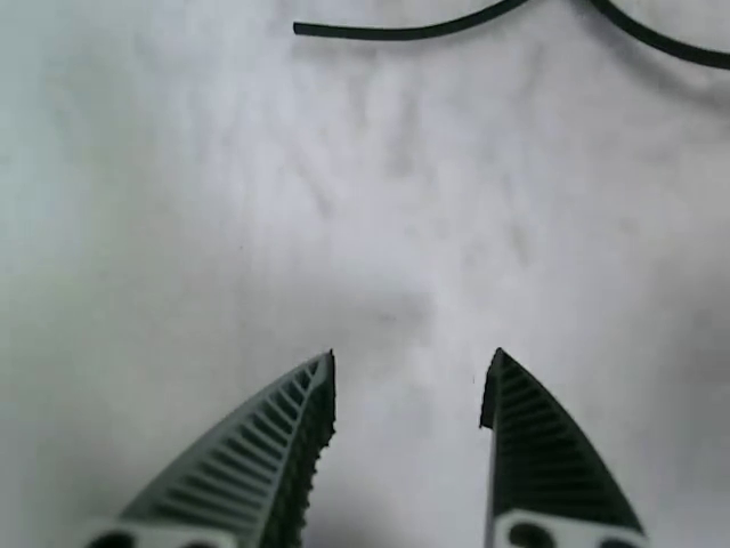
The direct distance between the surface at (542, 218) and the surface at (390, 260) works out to 4 centimeters.
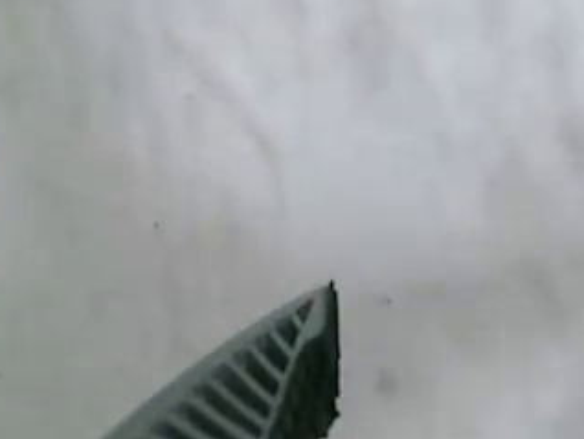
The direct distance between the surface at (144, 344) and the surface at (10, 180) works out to 4 centimeters.
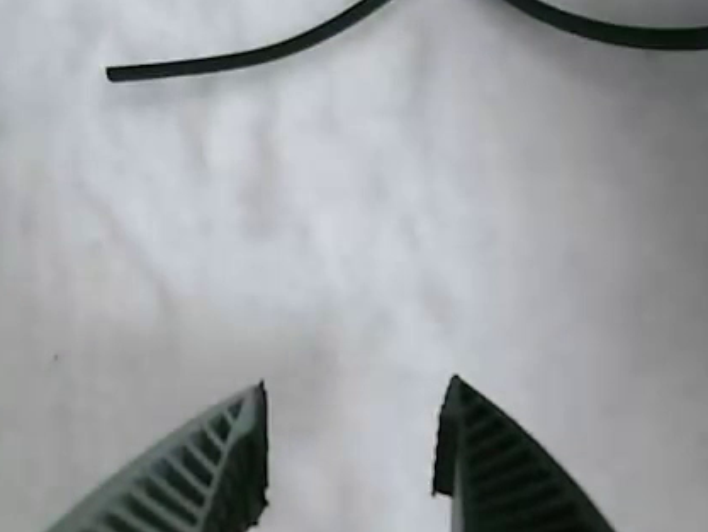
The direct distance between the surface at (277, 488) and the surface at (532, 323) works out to 6 centimeters.
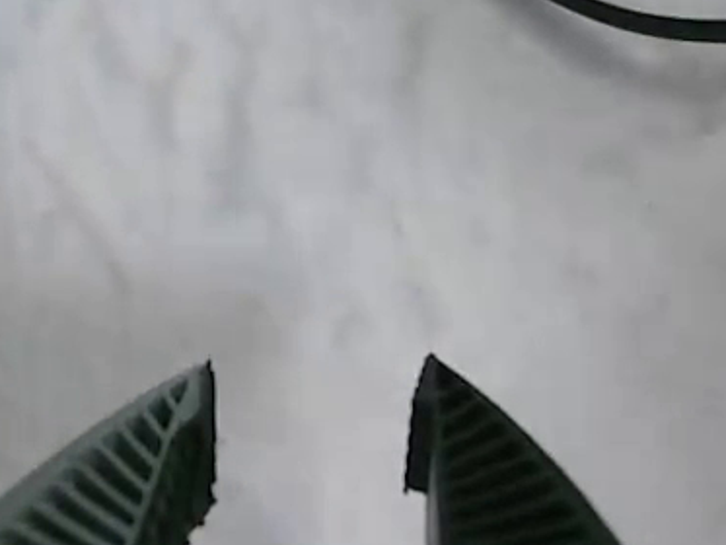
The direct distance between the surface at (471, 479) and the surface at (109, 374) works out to 7 centimeters.
